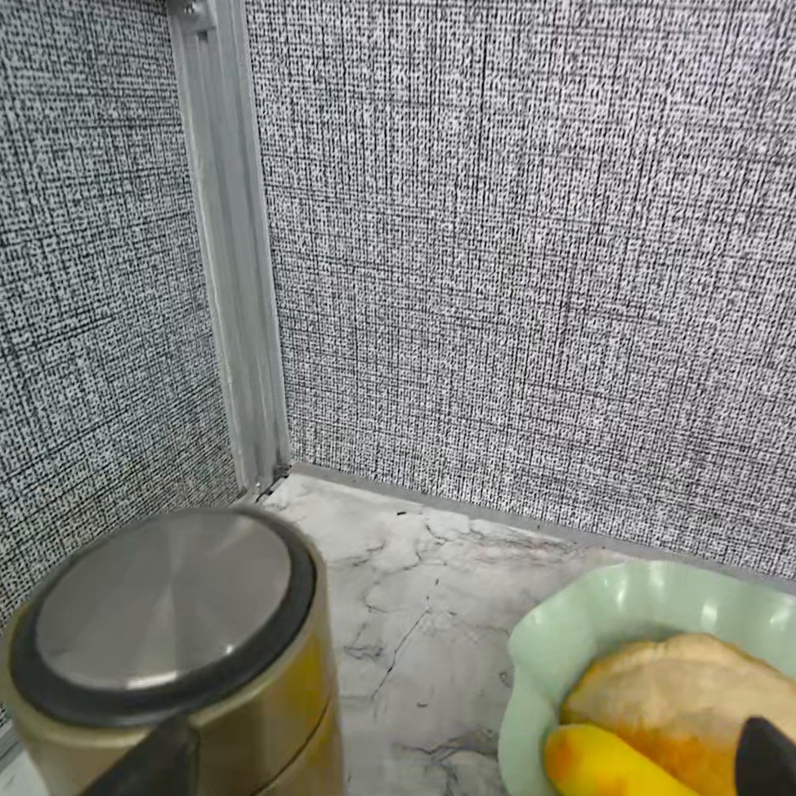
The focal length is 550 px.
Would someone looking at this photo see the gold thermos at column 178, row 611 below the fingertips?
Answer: no
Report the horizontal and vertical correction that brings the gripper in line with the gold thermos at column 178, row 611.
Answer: left by 0.054 meters and up by 0.011 meters
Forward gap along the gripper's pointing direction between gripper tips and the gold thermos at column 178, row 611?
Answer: around 0.018 meters
